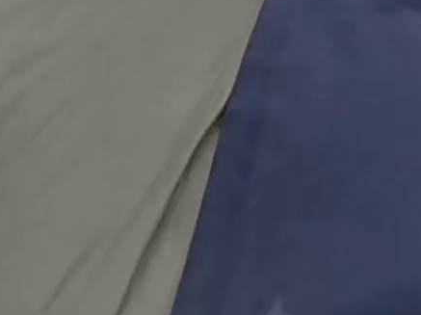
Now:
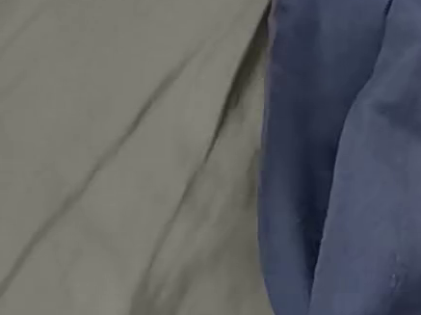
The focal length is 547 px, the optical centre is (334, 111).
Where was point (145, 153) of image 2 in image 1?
[66, 309]
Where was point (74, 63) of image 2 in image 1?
[10, 223]
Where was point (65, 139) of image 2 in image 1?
[1, 293]
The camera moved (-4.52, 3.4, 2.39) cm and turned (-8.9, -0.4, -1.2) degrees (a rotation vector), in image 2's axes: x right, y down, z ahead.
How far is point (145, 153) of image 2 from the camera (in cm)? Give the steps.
In image 1: (66, 309)
Lens distortion: too large to triangulate
Depth by eye ≈ 19.7 cm
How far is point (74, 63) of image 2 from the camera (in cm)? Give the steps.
In image 1: (10, 223)
Lens distortion: too large to triangulate
Depth by eye ≈ 21.0 cm
